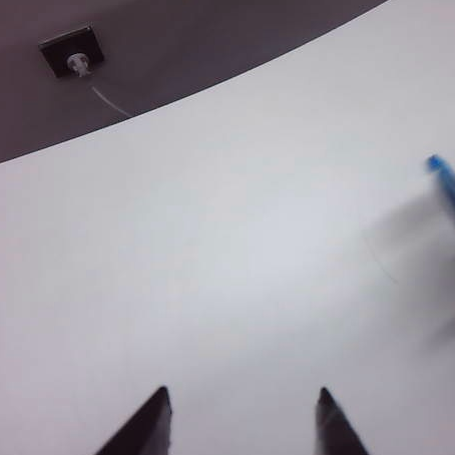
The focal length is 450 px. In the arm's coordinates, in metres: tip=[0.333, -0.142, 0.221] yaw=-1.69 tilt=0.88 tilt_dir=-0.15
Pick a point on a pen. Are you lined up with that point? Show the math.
Pen: at (454, 202)
Where the gripper would land if lowered straight down: (255, 401)
Offset right in the image ≈ 0.170 m
Offset up in the image ≈ 0.170 m
Image right, in the arm's axes = (cos(yaw), sin(yaw)) = (cos(-1.69), sin(-1.69)) = (-0.119, -0.993)
Image up, in the arm's axes = (-sin(yaw), cos(yaw)) = (0.993, -0.119)
Move = offset right × image right + offset up × image up = 0.170 × (-0.119, -0.993) + 0.170 × (0.993, -0.119) = (0.149, -0.189) m
New position = tip + move = (0.333, -0.142) + (0.149, -0.189) = (0.482, -0.331) m
Distance to move = √(0.149² + (-0.189)²) = 0.241 m
Lined up (within 0.02 m)? 0.241 ≥ 0.02, so no
